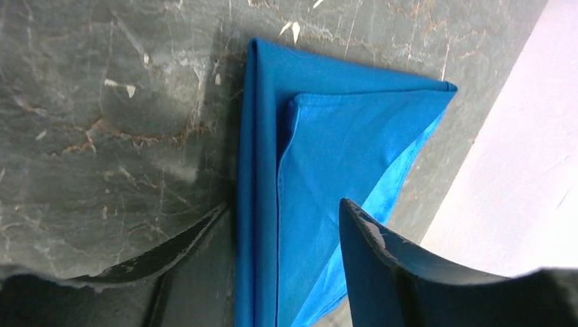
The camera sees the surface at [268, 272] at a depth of 154 millimetres.
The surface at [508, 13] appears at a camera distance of 394 millimetres.
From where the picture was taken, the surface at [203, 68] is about 111 millimetres away.
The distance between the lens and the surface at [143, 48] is 93 millimetres.
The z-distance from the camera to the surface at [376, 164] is 250 millimetres.
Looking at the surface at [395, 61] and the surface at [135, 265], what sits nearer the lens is the surface at [135, 265].
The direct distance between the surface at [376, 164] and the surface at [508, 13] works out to 310 millimetres.
